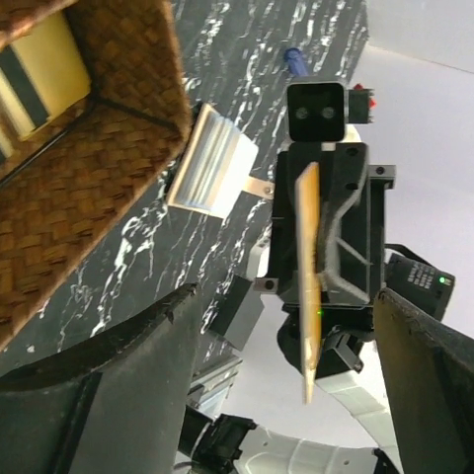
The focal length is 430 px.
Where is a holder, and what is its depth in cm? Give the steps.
Position in the image: (213, 170)
Endpoints: (210, 215), (243, 133)
Span in pixels = sqrt((243 - 210)**2 + (215 - 133)**2) = 88 px
Real span ~ 9.9 cm
Distance from the camera = focal length * real span / span in pixels = 430 * 9.9 / 88 = 48.4 cm
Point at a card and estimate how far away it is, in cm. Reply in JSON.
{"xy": [308, 276], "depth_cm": 17.1}
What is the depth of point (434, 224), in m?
0.866
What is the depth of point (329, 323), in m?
0.353
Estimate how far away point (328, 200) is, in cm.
22.3
